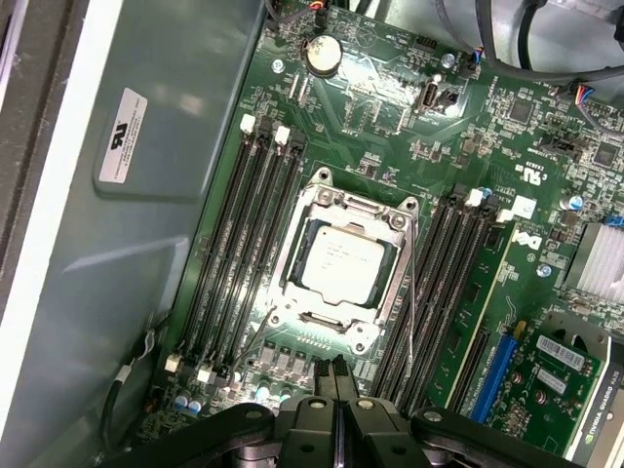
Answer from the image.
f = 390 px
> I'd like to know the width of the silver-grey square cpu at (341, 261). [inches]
1.7 inches
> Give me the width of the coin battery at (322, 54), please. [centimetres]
2.3 centimetres
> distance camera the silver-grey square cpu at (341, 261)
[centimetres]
23.1 centimetres
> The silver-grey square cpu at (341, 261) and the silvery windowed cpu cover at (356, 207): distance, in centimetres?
3.4 centimetres
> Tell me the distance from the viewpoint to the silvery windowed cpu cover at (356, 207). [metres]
0.230 metres
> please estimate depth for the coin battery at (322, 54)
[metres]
0.222 metres
